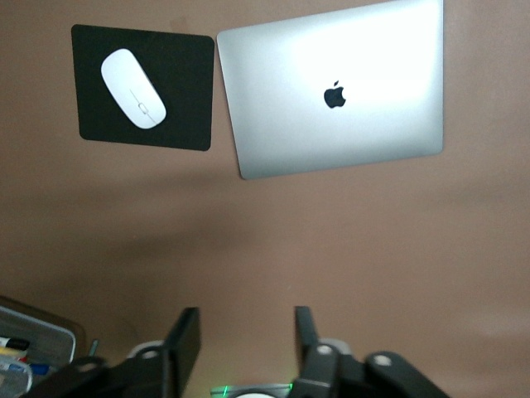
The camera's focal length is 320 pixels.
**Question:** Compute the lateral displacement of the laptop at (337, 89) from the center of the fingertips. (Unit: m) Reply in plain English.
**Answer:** 0.109 metres to the right, roughly.

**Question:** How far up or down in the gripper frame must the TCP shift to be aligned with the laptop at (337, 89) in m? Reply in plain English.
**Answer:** 0.197 metres up in the wrist view.

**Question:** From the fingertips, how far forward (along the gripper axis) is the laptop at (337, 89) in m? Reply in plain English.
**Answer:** 0.308 metres.

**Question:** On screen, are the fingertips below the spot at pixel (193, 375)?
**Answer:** No.

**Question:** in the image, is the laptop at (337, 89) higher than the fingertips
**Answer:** Yes.

